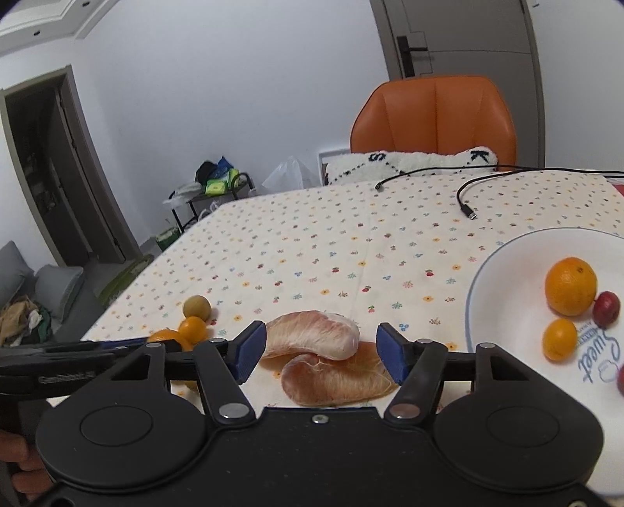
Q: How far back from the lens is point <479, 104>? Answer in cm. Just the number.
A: 60
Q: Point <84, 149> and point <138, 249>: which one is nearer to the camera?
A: point <84, 149>
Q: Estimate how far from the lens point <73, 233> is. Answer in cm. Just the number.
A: 258
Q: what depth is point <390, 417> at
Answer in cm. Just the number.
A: 6
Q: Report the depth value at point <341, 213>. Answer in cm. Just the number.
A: 39
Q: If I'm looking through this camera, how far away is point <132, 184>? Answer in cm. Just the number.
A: 223
